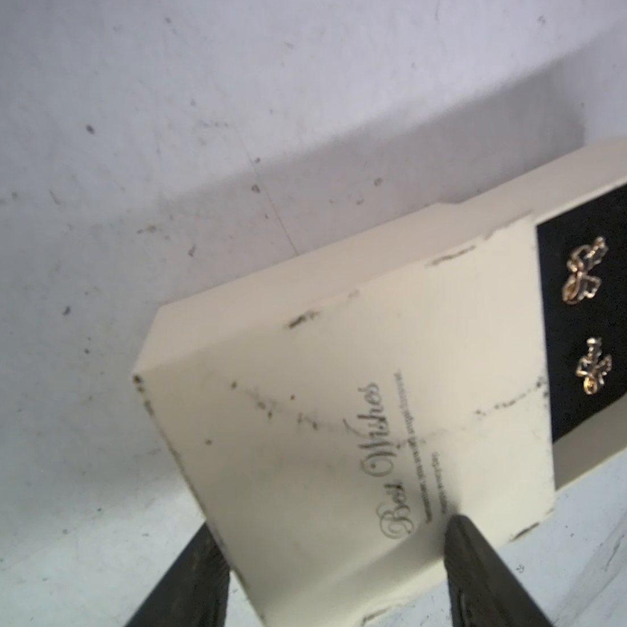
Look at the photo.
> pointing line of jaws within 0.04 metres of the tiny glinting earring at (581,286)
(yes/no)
No.
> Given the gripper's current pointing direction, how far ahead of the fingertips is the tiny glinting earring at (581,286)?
3.2 centimetres.
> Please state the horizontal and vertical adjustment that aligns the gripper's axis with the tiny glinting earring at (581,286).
7.0 centimetres right, 4.8 centimetres up.
